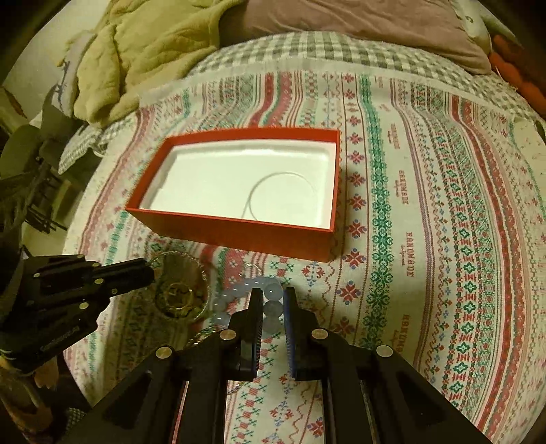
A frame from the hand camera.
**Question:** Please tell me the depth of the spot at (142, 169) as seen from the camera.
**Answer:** 10.1 inches

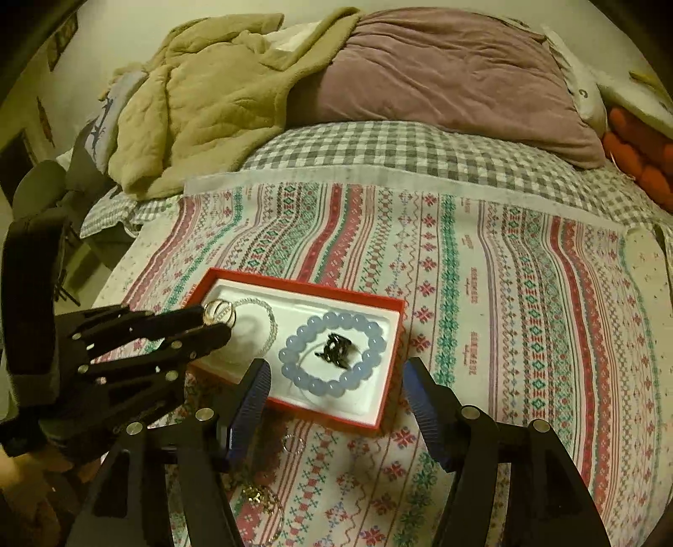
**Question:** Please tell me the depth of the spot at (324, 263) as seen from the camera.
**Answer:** 11.0 inches

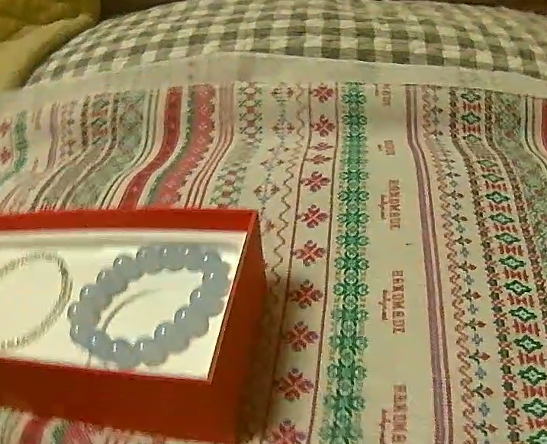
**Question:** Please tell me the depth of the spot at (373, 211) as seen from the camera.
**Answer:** 11.3 inches

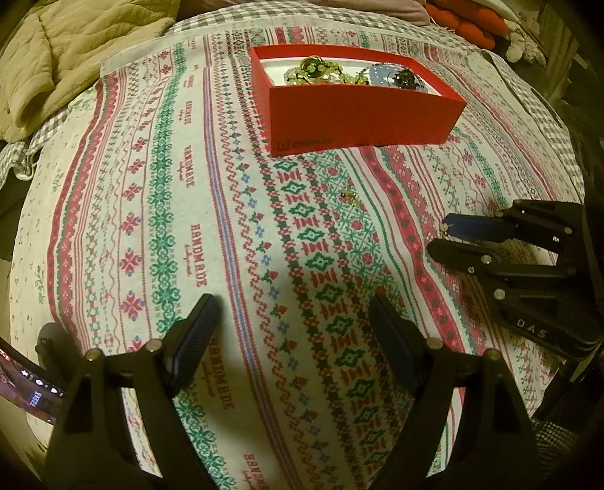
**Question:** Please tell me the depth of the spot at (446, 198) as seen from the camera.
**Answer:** 6.2 inches

